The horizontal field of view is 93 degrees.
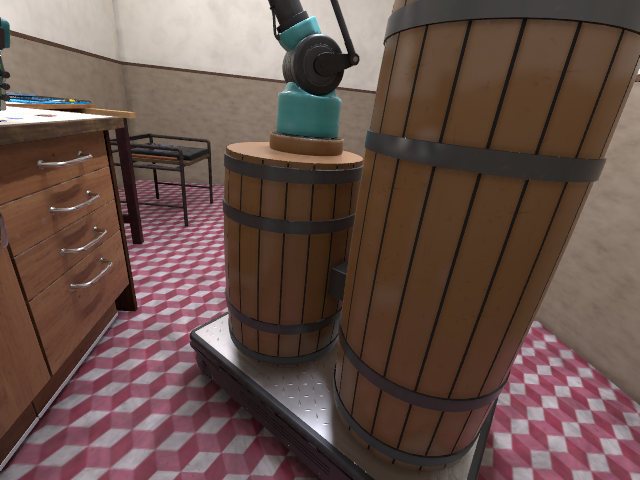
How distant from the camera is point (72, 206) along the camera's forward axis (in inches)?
33.10

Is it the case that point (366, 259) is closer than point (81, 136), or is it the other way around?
point (366, 259)

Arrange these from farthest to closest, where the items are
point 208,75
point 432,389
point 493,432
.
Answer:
point 208,75
point 493,432
point 432,389

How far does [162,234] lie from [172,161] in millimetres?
498

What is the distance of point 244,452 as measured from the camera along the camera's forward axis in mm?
805

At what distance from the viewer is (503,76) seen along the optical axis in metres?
0.36

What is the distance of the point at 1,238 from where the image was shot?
0.58 meters

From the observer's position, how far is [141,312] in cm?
127.5

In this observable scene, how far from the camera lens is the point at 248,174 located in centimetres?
67.6

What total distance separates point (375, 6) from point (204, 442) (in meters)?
3.50

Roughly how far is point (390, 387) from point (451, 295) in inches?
9.10

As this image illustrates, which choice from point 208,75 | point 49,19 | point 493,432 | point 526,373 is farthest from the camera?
point 208,75

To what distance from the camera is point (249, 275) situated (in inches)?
30.16

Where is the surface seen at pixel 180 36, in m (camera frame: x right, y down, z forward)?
(-1.255, -1.830, 2.750)

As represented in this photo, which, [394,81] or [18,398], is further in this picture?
[18,398]

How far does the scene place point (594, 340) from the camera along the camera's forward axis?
1.23m

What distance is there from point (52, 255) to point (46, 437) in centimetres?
47.5

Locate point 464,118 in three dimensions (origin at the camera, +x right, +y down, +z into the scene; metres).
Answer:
(0.186, -0.156, 0.394)

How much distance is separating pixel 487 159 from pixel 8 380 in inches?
39.46

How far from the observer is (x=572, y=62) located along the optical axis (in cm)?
34.9

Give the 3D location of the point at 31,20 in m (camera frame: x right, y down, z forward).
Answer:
(-1.656, -1.260, 1.755)

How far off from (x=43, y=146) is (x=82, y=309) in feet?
1.52

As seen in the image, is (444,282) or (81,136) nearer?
(444,282)
